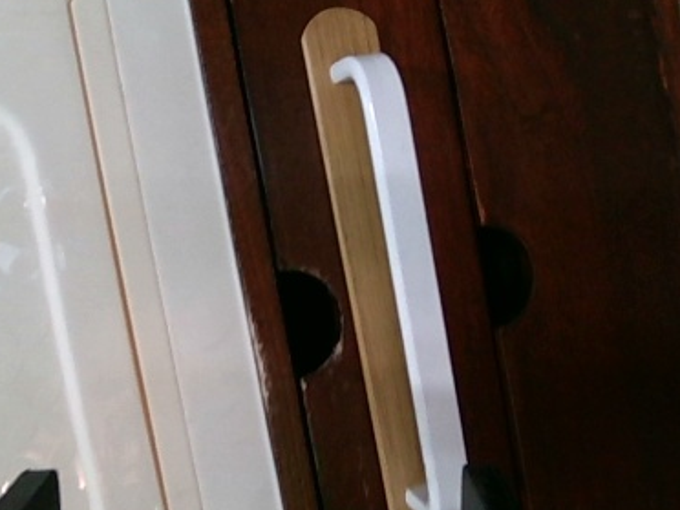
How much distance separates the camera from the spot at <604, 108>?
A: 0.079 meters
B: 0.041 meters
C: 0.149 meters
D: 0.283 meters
D: 0.283 meters
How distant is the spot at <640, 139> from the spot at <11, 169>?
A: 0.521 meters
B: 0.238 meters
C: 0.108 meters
B: 0.238 meters
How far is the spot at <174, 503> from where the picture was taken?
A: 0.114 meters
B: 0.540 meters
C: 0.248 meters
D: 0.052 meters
C: 0.248 meters
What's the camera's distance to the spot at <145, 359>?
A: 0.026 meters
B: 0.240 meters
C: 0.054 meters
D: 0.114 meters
B: 0.240 meters
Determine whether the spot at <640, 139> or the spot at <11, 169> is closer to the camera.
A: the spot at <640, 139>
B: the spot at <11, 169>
B: the spot at <11, 169>
